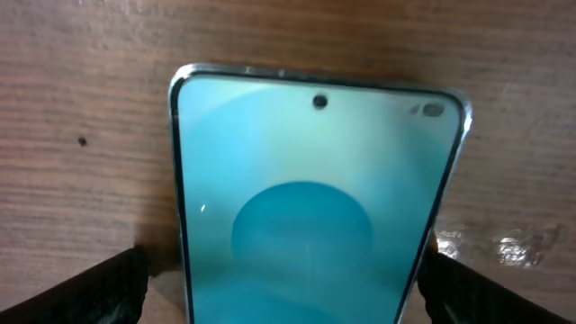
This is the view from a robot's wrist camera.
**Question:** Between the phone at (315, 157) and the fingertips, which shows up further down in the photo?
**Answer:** the fingertips

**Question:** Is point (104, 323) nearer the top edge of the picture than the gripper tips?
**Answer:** no

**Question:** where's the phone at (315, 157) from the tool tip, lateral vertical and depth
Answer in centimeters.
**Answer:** right 0.8 cm, up 4.1 cm, back 0.4 cm

